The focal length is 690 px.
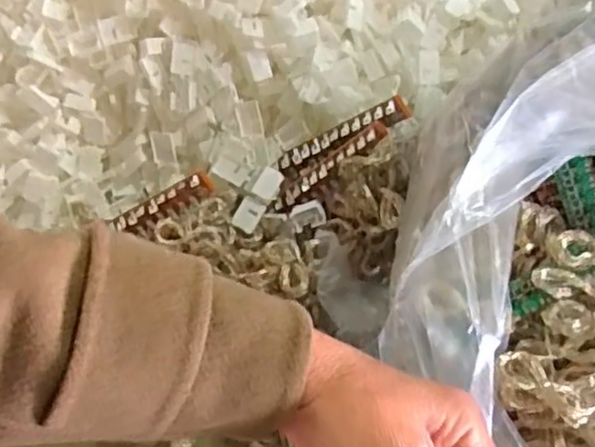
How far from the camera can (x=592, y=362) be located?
0.36m

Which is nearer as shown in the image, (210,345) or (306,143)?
(210,345)

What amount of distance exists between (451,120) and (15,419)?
12.49 inches

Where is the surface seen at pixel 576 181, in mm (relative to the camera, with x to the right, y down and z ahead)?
(173, -25, 435)

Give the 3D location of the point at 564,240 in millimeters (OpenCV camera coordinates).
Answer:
(148, 10, 387)

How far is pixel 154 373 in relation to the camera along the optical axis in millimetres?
289

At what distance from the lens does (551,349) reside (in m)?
0.37

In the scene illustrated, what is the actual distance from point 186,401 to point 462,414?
12.5 cm

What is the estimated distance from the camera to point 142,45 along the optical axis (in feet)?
1.79

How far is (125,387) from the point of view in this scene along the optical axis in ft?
0.94

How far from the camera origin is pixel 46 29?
0.56 meters

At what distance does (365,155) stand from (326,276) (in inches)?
3.67

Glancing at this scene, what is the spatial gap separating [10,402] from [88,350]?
0.04 meters

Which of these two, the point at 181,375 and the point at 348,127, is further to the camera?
the point at 348,127

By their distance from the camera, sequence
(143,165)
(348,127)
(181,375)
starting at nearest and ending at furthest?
(181,375), (348,127), (143,165)

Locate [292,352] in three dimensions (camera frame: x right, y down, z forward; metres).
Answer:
(-0.002, 0.057, 0.305)

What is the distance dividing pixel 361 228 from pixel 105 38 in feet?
0.81

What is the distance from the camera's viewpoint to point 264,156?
568mm

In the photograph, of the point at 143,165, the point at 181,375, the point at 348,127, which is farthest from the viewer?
the point at 143,165

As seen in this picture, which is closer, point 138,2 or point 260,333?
point 260,333

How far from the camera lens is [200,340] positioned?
0.29m

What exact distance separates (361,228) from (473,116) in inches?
5.09

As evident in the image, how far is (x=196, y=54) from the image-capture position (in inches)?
21.78
